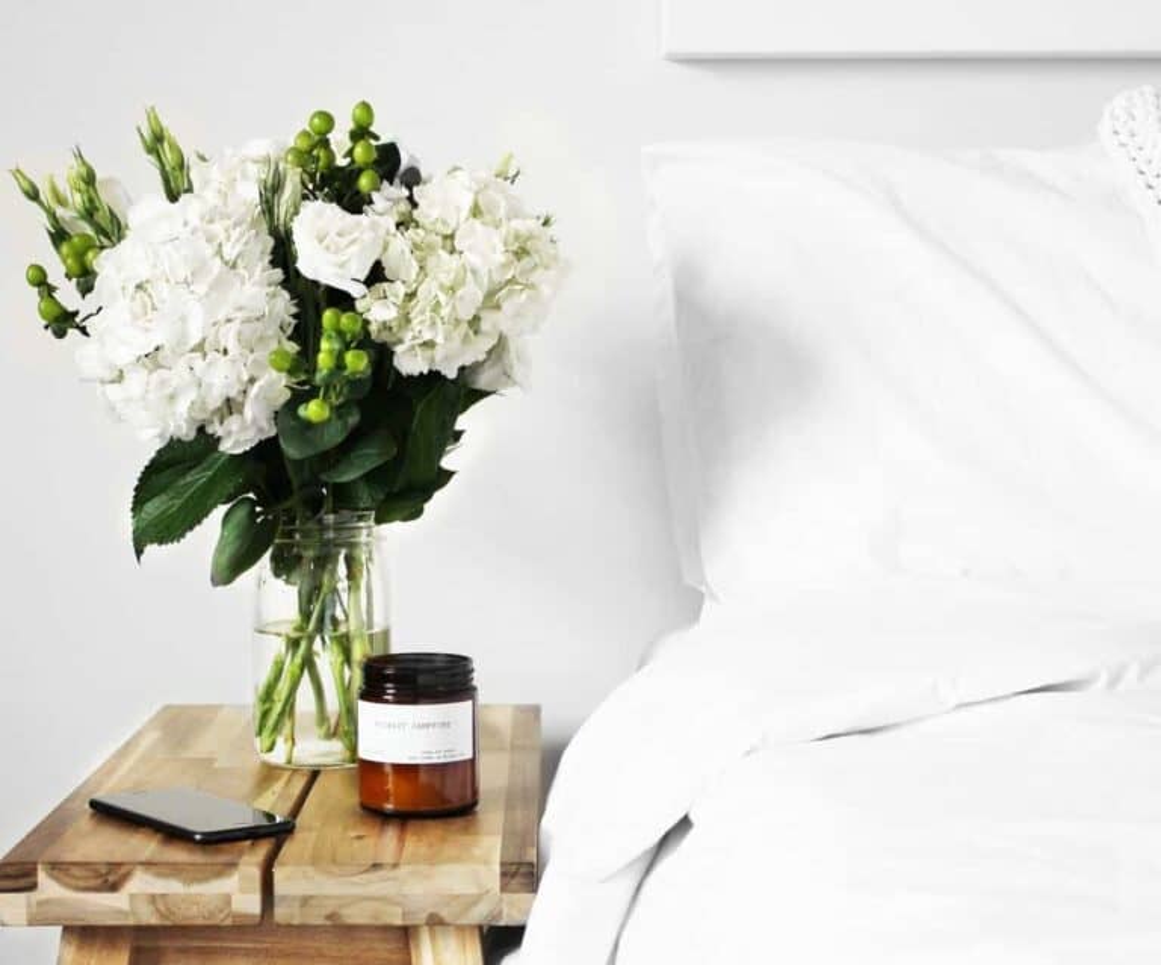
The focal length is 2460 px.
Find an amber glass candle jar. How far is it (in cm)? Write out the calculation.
Pixel: (417, 735)
Opposite edges: (416, 654), (419, 816)
Apparent size = sqrt((419 - 416)**2 + (816 - 654)**2) = 162 px
Physical size ~ 10.1 cm
Depth = focal length * physical size / apparent size = 2460 * 10.1 / 162 = 153.4 cm
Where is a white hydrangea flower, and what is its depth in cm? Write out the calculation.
Pixel: (192, 313)
Opposite edges: (177, 437), (210, 162)
Apparent size = sqrt((210 - 177)**2 + (437 - 162)**2) = 277 px
Physical size ~ 17.2 cm
Depth = focal length * physical size / apparent size = 2460 * 17.2 / 277 = 152.8 cm
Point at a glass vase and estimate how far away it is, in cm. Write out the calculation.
Pixel: (318, 637)
Opposite edges: (297, 764), (336, 516)
Apparent size = sqrt((336 - 297)**2 + (764 - 516)**2) = 251 px
Physical size ~ 16.8 cm
Depth = focal length * physical size / apparent size = 2460 * 16.8 / 251 = 164.7 cm
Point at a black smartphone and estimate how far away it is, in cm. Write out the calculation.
Pixel: (192, 816)
Opposite edges: (89, 800), (294, 829)
Apparent size = sqrt((294 - 89)**2 + (829 - 800)**2) = 207 px
Physical size ~ 12.6 cm
Depth = focal length * physical size / apparent size = 2460 * 12.6 / 207 = 149.7 cm
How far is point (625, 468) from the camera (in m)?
1.975
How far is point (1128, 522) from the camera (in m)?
1.685
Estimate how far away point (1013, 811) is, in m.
1.185
